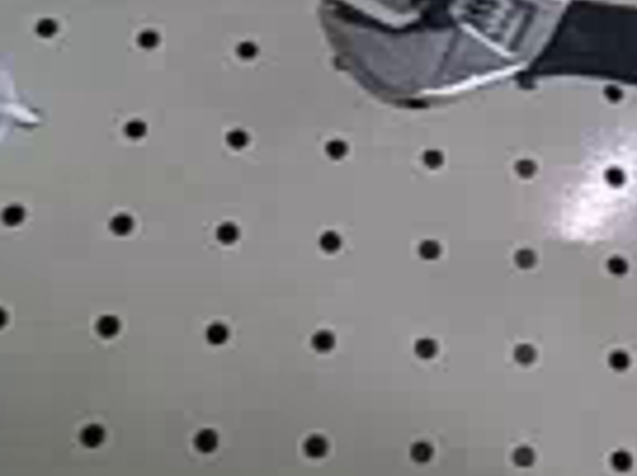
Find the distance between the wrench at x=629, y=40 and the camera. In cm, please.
22.1 cm.

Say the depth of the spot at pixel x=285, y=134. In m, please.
0.304 m.

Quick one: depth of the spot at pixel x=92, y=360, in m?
0.281 m.

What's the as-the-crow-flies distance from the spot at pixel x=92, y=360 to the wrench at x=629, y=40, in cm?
16.1 cm.

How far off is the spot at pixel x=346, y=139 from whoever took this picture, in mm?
305 mm.

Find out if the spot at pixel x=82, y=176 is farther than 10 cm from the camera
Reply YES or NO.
YES.

